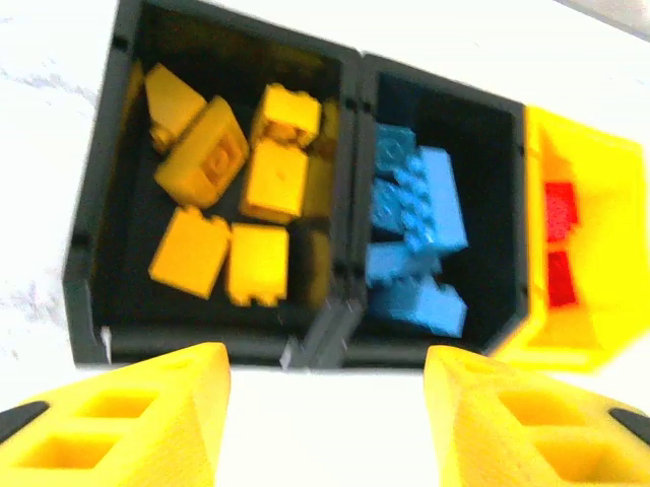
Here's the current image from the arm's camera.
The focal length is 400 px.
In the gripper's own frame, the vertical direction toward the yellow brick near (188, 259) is down.
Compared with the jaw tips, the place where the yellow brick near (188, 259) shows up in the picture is higher.
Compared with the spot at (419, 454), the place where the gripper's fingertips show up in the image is higher.
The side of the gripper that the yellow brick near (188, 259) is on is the left.
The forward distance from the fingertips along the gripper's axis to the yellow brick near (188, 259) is 11.2 cm.
